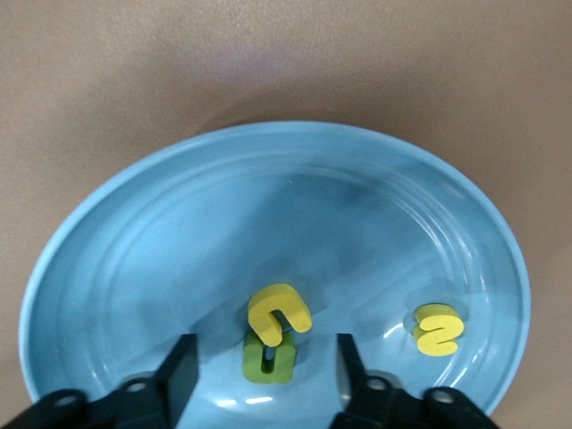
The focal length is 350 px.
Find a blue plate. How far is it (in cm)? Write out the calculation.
Location: (344, 214)
Endpoints: (32, 274), (526, 274)
Span in the image = 526 − 32 = 494 px
Real span ≈ 18.3 cm
Distance = focal length × real span ÷ span in the image = 350 × 18.3 ÷ 494 = 13.0 cm
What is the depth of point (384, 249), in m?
0.146
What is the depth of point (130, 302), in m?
0.144
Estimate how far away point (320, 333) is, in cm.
16.0
